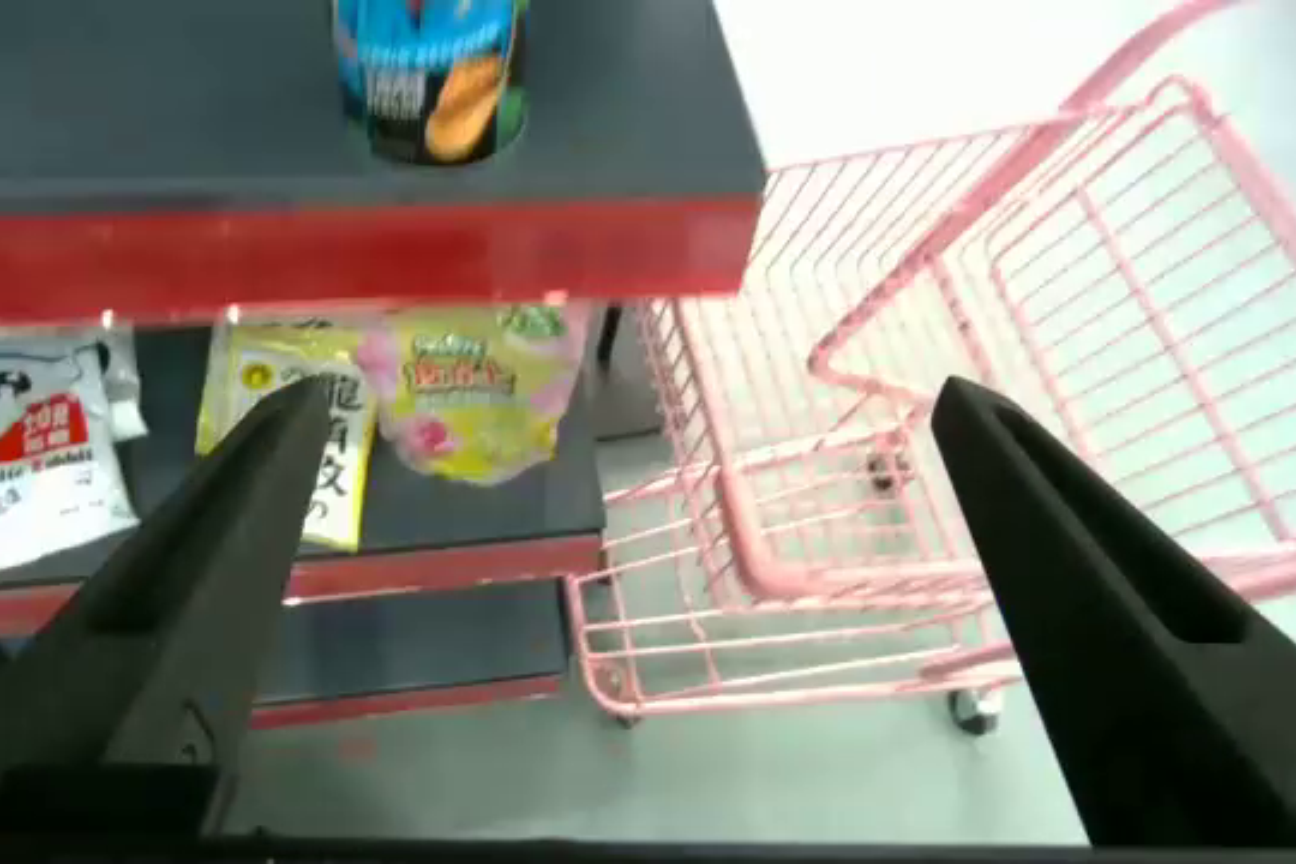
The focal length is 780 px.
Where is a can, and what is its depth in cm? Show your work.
Position in the image: (428, 51)
Opposite edges: (342, 82), (522, 82)
Size in pixels = 522 - 342 = 180 px
Actual size ~ 6.0 cm
Distance = focal length * actual size / size in pixels = 780 * 6.0 / 180 = 26.0 cm
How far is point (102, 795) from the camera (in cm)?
6.1
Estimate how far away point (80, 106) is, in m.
0.28
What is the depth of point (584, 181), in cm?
29.0
